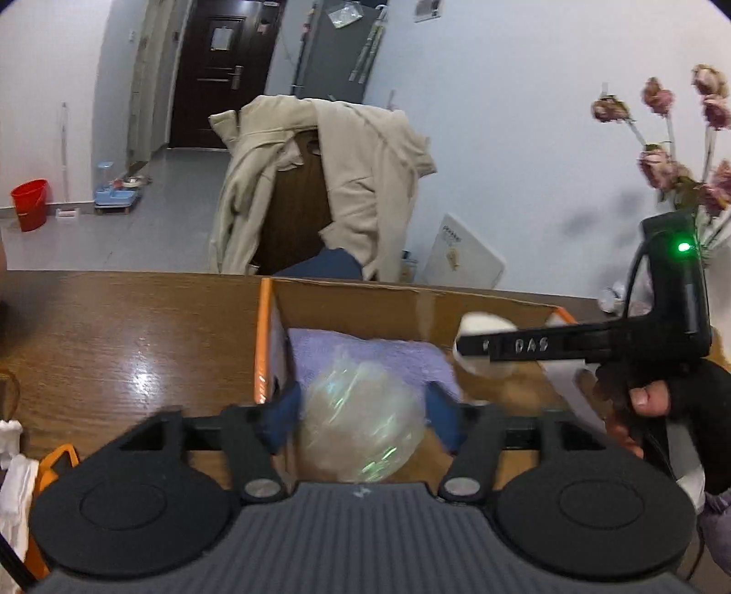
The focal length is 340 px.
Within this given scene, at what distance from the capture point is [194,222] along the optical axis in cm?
204.1

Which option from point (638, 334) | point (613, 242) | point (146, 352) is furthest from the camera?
point (613, 242)

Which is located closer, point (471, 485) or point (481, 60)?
point (471, 485)

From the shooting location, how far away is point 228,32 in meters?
2.85

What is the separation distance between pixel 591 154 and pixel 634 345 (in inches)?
33.76

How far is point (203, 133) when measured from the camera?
11.629ft

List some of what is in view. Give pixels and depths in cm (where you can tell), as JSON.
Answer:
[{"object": "white foam cylinder", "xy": [484, 322]}, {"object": "purple towel", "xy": [366, 357]}, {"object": "open cardboard box", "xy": [411, 295], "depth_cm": 31.0}, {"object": "brown table", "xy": [128, 329], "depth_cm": 26.2}, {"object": "red bucket", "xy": [30, 204]}, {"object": "beige jacket", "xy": [347, 174], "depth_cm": 82.9}]

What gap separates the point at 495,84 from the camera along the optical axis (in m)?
1.05

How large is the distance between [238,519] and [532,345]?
0.19 metres

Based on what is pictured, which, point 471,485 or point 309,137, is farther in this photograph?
point 309,137

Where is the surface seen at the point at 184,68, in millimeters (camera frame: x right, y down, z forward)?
(-2167, -2858, 2950)

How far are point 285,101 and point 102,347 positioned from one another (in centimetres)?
73.4

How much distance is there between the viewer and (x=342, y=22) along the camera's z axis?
1928 millimetres

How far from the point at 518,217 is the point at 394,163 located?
466 millimetres

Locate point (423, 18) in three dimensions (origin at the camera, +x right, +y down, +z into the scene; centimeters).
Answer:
(35.4, -171.4, 147.7)

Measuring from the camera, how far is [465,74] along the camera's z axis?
1213 mm

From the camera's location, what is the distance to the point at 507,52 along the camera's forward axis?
953mm

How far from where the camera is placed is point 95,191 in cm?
178.3
